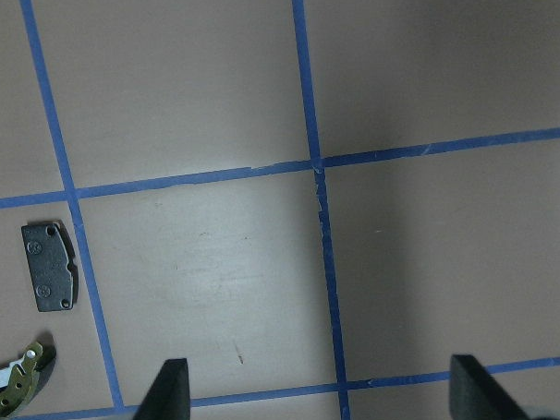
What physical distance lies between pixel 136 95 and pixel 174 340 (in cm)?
24.8

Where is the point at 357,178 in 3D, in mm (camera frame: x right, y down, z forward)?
(74, -30, 411)

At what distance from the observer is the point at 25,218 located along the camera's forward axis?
0.423 meters

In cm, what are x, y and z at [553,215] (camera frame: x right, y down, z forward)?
(26.7, 0.5, 41.5)

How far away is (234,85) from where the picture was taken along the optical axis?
1.298ft

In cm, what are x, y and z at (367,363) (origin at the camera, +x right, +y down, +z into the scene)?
(9.2, 16.1, 44.9)

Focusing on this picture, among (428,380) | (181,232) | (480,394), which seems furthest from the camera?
(428,380)

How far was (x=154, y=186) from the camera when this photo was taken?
0.415 meters

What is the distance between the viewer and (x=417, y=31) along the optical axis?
0.384 m

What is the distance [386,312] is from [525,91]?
248 mm

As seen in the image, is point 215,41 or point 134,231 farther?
point 134,231

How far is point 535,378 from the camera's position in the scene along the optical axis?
0.449 metres

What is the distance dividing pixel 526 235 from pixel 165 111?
36.8 cm

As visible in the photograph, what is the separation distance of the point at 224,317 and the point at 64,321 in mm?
166

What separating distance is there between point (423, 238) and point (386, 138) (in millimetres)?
105

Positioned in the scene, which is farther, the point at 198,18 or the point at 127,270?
the point at 127,270

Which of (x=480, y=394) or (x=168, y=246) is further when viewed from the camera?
(x=168, y=246)

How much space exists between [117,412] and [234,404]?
127 mm

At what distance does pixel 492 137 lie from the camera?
401 mm

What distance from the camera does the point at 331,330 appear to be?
44.2cm

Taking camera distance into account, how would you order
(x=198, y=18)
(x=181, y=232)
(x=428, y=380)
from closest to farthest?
(x=198, y=18) → (x=181, y=232) → (x=428, y=380)

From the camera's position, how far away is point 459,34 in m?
0.384

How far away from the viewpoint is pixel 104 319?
443mm
